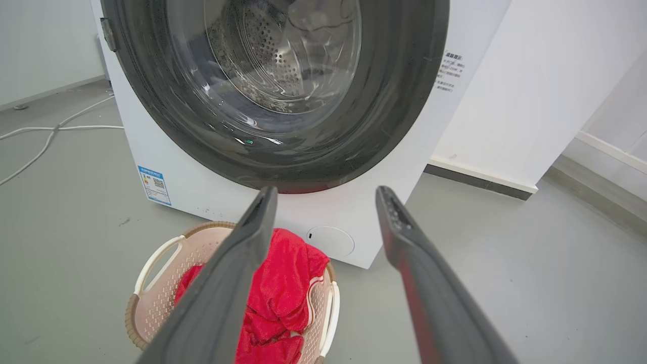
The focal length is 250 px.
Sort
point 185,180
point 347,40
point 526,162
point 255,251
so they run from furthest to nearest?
point 526,162 > point 185,180 > point 347,40 > point 255,251

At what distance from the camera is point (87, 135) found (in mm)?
914

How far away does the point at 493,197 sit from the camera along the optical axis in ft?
3.382

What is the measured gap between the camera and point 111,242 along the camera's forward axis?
590mm

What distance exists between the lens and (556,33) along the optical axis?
28.66 inches

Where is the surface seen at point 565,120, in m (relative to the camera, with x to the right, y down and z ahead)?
(0.884, -0.205, 0.863)

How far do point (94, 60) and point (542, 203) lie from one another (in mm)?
2117

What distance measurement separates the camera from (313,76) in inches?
16.14

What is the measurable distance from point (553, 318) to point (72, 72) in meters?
1.918

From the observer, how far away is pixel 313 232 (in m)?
0.590

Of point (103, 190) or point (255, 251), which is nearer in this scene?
point (255, 251)

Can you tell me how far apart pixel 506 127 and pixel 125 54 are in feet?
3.767

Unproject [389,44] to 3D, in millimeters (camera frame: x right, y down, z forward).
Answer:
(83, -162, 300)

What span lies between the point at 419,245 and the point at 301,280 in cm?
44.1

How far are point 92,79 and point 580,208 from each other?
91.52 inches

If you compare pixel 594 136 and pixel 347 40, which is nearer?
pixel 347 40

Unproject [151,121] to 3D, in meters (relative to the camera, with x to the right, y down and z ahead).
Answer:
(-0.347, -0.115, 0.503)

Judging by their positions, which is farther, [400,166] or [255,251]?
[400,166]

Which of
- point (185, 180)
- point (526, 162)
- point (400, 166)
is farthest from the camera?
point (526, 162)

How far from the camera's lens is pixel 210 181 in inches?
22.31

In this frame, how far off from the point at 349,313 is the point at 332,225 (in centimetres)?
20.2

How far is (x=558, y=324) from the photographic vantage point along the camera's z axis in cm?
60.3

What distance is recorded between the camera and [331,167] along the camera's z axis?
15.93 inches
